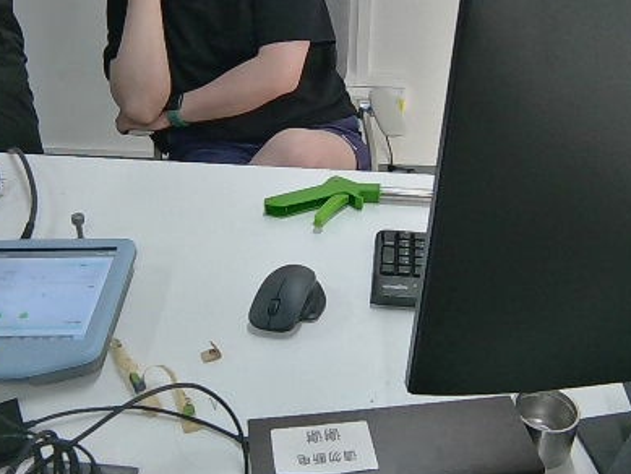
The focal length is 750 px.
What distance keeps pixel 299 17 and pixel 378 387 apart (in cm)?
89.6

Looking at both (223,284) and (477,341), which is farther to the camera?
(223,284)

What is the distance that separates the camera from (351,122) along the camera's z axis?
1557mm

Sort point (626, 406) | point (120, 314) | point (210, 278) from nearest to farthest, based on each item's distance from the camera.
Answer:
1. point (626, 406)
2. point (120, 314)
3. point (210, 278)

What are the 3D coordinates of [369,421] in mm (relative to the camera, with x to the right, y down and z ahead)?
(44, 152, 621)

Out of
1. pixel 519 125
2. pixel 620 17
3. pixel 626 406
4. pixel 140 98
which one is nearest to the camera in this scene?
pixel 620 17

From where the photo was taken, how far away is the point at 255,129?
150.3 cm

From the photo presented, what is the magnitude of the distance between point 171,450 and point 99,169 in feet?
1.829

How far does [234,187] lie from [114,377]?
0.390 metres

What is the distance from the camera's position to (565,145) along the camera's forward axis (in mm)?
430

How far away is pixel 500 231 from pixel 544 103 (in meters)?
0.088

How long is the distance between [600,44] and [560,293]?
0.577 feet

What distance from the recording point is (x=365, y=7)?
2197 millimetres

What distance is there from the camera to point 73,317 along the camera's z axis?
0.787 metres

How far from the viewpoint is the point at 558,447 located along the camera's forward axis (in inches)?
25.05

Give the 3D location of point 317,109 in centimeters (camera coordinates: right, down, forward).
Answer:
(0.3, -25.9, 151.9)

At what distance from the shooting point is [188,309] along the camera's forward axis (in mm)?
844

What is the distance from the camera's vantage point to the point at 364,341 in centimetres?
80.1

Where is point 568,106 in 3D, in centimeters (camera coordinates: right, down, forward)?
(14.1, -7.3, 41.5)

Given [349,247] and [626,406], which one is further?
[349,247]

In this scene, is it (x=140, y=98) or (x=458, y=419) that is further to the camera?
(x=140, y=98)

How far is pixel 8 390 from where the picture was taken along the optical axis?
0.737 meters

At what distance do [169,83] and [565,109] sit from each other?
1184mm
